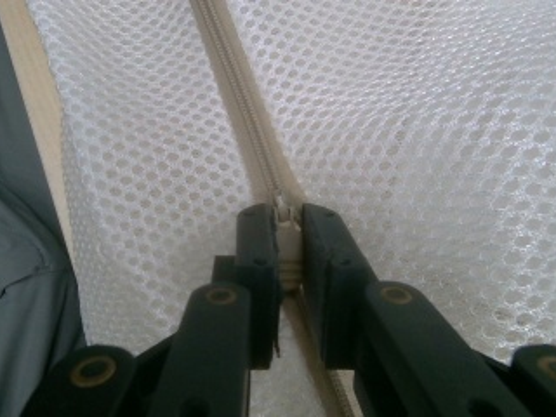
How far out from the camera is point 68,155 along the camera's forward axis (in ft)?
0.311

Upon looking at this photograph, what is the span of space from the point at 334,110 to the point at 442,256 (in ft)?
0.185

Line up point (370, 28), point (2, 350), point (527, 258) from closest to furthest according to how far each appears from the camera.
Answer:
point (527, 258)
point (370, 28)
point (2, 350)

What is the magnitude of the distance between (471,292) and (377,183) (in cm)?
3.9

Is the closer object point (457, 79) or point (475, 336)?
point (475, 336)

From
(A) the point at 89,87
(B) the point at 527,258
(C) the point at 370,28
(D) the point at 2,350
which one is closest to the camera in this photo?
(A) the point at 89,87

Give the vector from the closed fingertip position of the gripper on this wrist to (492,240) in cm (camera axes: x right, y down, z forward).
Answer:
(6.4, 0.3, 0.5)

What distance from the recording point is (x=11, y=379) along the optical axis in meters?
0.182

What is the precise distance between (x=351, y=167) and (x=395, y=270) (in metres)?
0.033

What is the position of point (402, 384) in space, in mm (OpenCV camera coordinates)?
(17, 25, 54)

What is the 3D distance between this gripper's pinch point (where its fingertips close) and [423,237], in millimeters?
44

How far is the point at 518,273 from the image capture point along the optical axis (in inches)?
4.64

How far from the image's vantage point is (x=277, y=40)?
0.134 meters

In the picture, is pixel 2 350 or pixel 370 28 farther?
pixel 2 350

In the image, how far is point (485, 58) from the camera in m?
0.129

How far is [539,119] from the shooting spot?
117 millimetres

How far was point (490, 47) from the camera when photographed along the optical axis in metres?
0.130

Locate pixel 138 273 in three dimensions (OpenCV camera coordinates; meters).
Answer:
(-0.034, 0.016, 0.089)

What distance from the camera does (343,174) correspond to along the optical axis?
0.108 meters

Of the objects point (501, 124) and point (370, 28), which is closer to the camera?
point (501, 124)

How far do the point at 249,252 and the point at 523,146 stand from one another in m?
0.093

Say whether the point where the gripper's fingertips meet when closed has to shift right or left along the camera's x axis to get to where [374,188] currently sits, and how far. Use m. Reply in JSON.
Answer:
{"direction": "right", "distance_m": 0.028}

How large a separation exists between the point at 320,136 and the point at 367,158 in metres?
0.017

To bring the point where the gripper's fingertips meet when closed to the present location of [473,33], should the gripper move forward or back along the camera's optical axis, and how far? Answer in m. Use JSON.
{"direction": "forward", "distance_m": 0.022}

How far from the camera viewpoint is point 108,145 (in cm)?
9.3

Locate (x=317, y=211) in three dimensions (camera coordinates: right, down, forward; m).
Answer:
(0.009, 0.001, 0.090)

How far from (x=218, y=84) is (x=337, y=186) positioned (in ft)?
0.143
